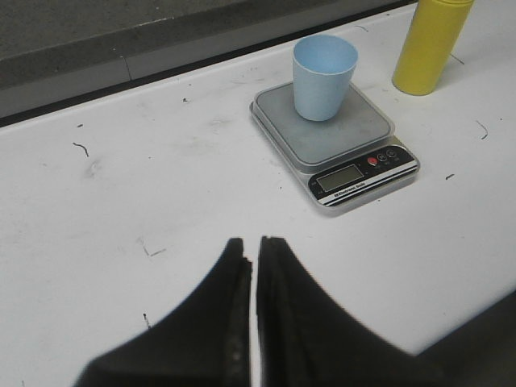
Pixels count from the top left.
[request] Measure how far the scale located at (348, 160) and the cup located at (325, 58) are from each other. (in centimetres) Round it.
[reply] 13 cm
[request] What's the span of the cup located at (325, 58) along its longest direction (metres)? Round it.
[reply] 0.10 m
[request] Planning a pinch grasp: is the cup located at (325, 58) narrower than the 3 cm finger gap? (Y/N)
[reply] N
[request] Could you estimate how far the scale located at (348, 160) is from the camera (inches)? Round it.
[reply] 19 in
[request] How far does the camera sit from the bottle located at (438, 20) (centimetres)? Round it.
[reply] 50 cm
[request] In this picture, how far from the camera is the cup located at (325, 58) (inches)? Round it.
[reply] 19 in
